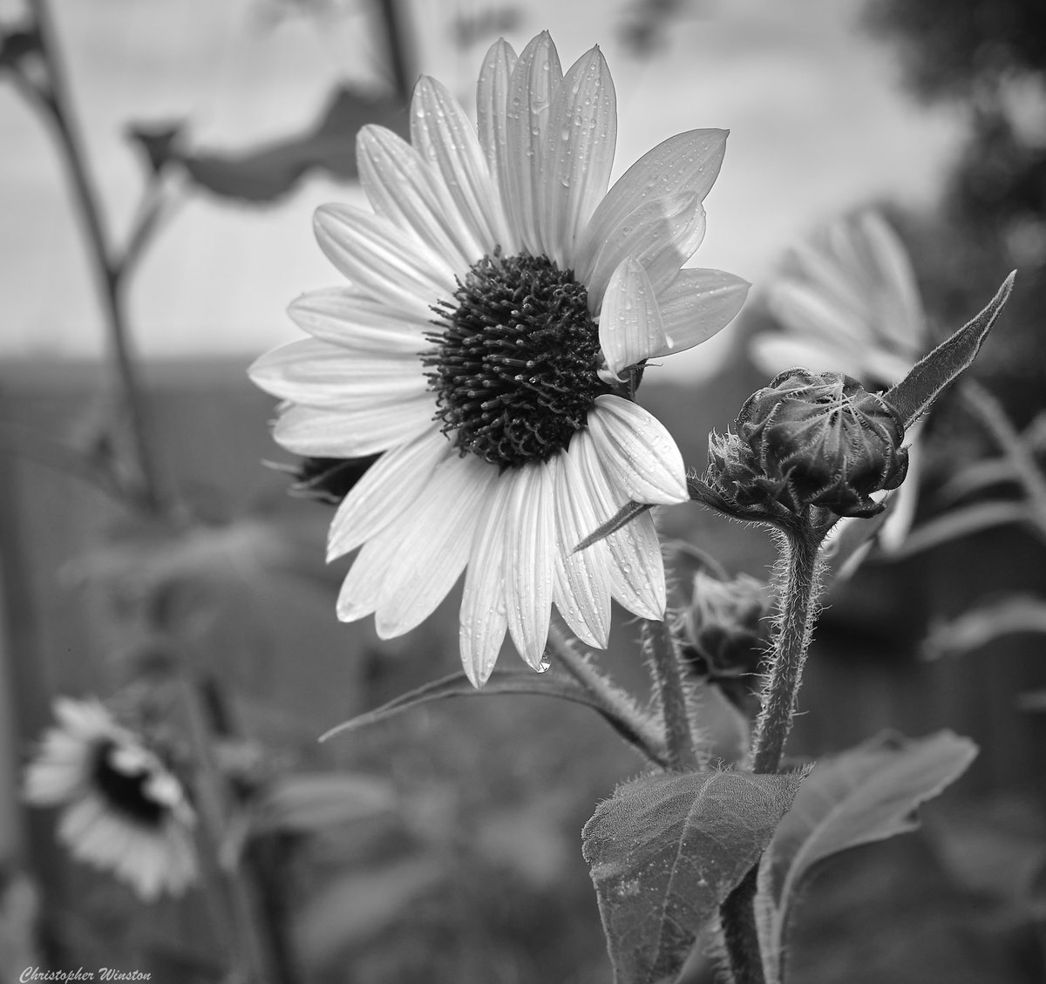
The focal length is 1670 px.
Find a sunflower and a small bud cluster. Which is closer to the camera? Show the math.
Sunflower: pixel (502, 356), depth ≈ 26.5 cm
Small bud cluster: pixel (811, 446), depth ≈ 21.6 cm
Comparison: 21.6 < 26.5
Closer to the camera: small bud cluster
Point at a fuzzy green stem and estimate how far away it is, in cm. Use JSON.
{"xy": [788, 648], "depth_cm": 23.1}
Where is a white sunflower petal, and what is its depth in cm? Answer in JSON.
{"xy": [576, 153], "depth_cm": 24.0}
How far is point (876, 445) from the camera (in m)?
0.216
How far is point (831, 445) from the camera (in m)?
0.214
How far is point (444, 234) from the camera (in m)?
0.262
